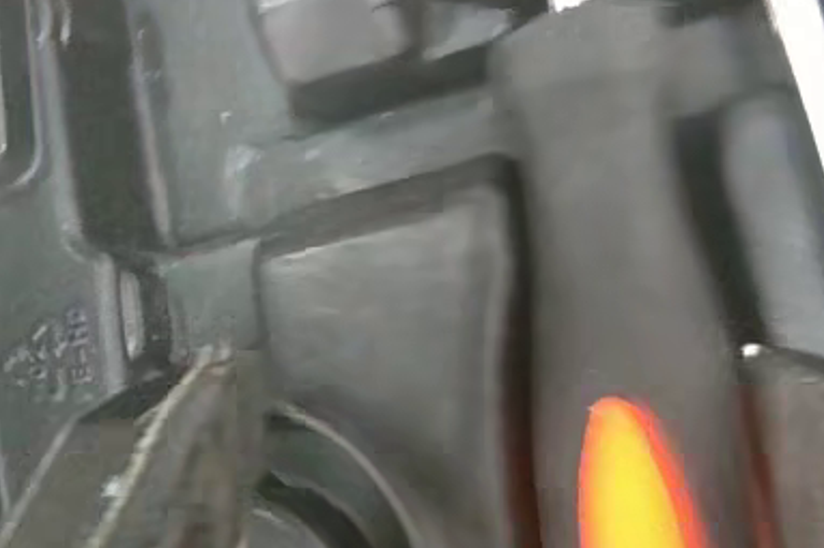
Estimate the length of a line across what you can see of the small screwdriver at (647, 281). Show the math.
Real size ≈ 2.1 cm
Edge pixels: (534, 297), (709, 273)
Size in pixels = √((709 − 534)² + (297 − 273)²) = 177 px
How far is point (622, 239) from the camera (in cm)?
9.8
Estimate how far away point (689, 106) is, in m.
0.110
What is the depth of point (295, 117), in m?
0.137
